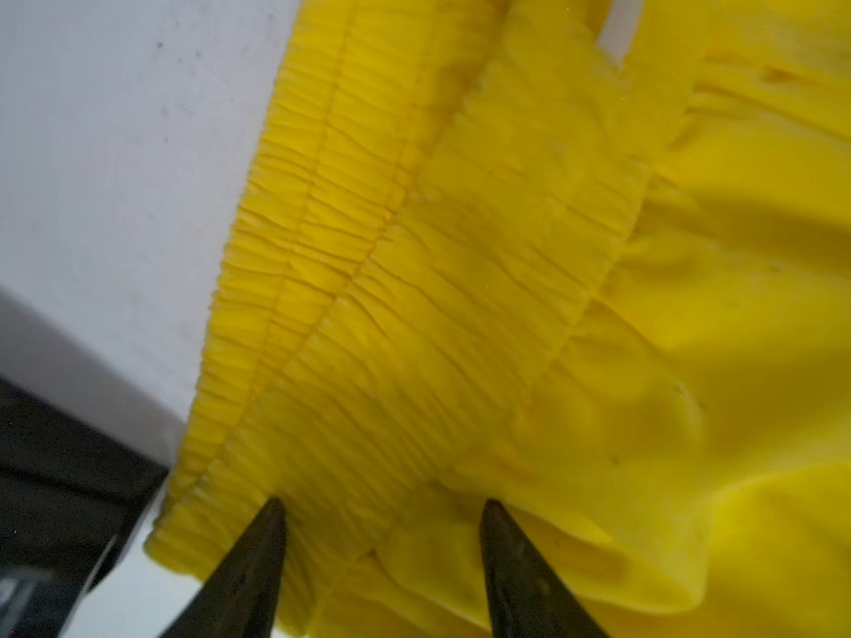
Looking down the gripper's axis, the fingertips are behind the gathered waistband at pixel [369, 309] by 0.018 metres.
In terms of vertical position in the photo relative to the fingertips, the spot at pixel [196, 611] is further down.
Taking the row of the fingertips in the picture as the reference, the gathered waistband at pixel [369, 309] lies above it.
